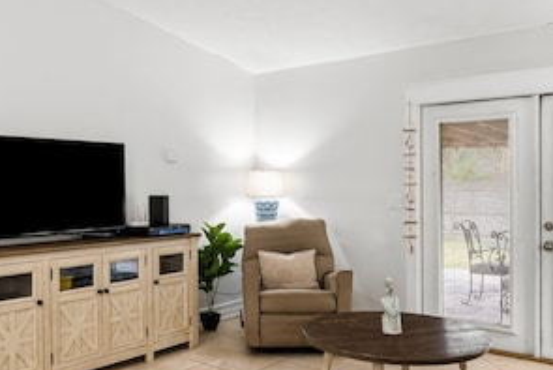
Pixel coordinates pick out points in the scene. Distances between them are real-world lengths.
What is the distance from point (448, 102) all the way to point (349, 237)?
1.39 meters

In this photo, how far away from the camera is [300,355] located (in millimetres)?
4123

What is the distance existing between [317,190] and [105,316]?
228cm

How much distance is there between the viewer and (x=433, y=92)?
454 centimetres

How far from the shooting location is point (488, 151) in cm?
438

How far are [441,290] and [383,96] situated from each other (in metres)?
1.64

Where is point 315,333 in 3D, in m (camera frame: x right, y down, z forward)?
(0.20, 0.80, 3.07)

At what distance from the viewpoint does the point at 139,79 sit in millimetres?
4493

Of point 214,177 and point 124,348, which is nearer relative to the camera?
point 124,348

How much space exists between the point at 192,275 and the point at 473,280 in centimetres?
217

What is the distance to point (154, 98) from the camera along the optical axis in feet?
15.2

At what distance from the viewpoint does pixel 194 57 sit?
4.98 m

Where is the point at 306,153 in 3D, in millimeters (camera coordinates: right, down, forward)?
(261, -297, 5262)

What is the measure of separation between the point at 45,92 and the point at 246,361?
2354mm

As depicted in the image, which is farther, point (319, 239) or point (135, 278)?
point (319, 239)

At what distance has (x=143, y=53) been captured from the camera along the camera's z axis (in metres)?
4.53

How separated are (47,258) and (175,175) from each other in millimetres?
1646

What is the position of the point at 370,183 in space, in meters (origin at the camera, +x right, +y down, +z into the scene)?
(0.78, -0.02, 4.85)

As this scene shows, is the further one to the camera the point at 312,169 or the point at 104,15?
the point at 312,169

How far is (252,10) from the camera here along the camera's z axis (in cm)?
423

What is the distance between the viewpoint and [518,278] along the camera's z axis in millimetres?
4237
